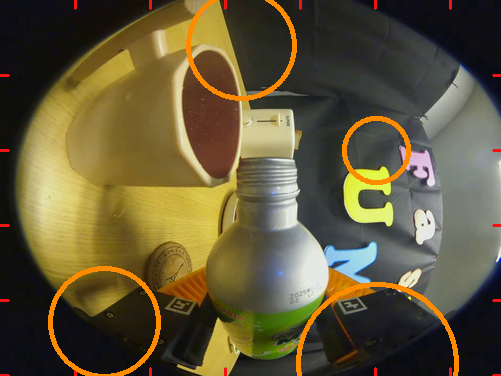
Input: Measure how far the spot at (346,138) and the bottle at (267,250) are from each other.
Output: Approx. 33.2 inches.
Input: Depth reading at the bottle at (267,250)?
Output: Approx. 2.7 inches.
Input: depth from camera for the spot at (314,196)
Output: Approx. 25.9 inches.
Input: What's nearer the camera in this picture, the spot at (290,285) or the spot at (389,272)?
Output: The spot at (290,285).
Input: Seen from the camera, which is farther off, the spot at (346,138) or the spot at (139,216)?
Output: The spot at (346,138).
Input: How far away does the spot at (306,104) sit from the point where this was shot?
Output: Approx. 30.8 inches.
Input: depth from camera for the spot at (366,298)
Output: Approx. 2.2 inches.
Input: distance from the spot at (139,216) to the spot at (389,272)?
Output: Approx. 37.1 inches.
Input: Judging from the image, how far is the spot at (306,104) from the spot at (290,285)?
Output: Approx. 37.7 inches.
